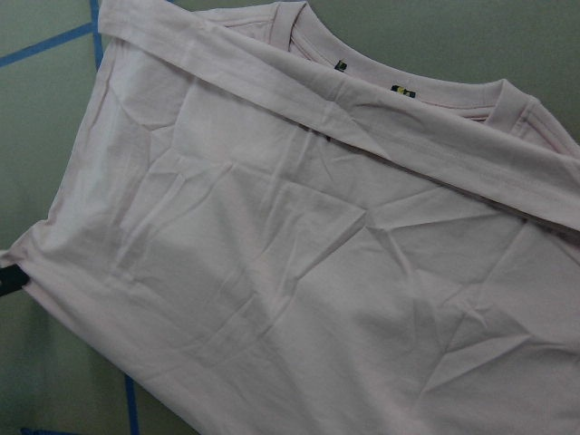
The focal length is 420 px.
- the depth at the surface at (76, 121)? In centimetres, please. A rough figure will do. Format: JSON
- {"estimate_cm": 40}
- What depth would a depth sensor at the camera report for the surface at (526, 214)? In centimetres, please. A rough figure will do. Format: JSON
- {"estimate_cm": 26}
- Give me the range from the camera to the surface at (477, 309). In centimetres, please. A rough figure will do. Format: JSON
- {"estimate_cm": 27}
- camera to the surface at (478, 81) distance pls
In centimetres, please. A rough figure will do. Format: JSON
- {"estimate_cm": 27}
